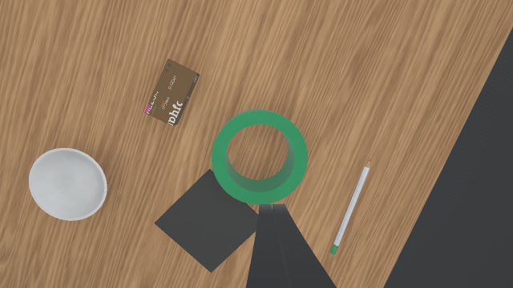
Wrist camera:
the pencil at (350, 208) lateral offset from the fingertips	4.6 inches to the right
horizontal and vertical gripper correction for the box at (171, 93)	4.0 inches to the left; 2.6 inches up
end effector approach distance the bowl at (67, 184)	7.3 inches
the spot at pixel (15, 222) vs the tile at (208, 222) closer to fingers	the tile at (208, 222)
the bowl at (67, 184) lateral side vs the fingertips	left
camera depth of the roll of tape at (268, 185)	12.9 inches
